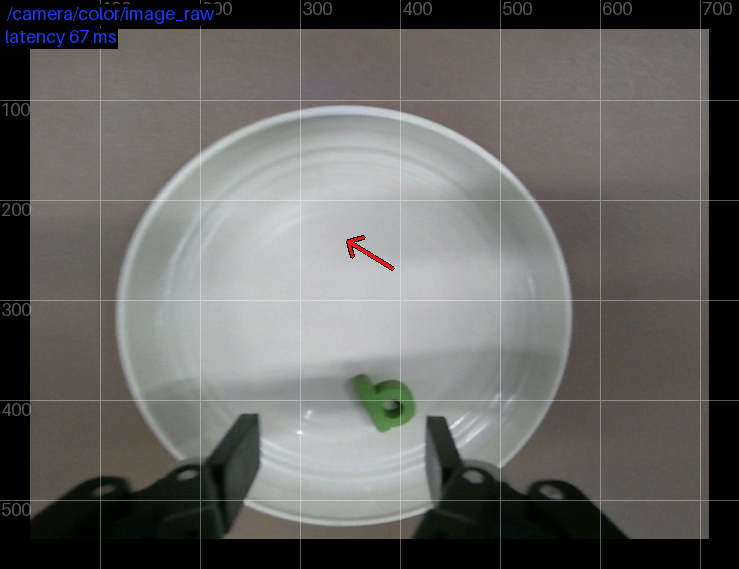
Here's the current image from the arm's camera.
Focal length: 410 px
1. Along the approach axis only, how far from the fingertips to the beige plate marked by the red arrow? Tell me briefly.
34 millimetres from the fingertips.
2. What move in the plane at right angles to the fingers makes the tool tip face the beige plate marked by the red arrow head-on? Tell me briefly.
Approximately 0 millimetres to the right and 76 millimetres up.
